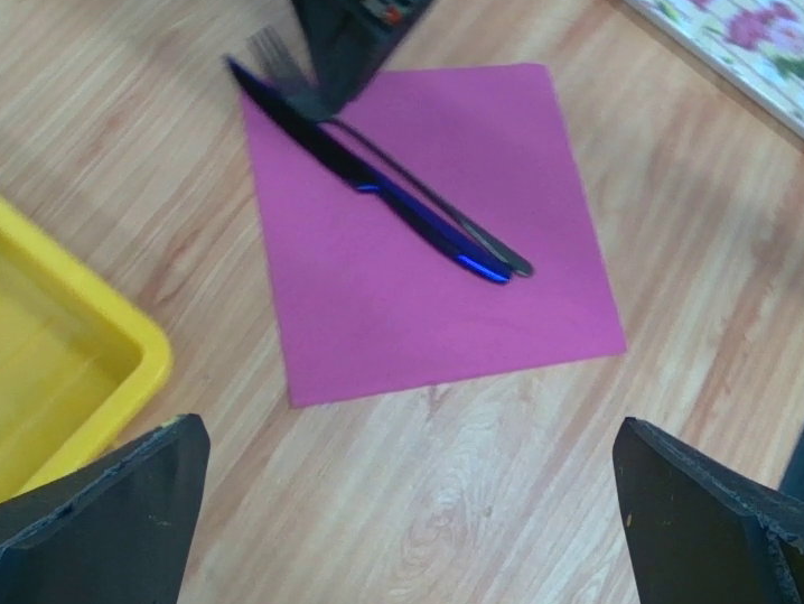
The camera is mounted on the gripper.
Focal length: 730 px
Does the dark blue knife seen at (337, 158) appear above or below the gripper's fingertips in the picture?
Above.
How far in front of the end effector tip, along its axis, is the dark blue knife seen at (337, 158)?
Approximately 27.9 centimeters.
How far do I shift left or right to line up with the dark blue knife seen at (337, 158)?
Left: 4.7 centimeters.
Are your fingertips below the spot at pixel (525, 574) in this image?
No.
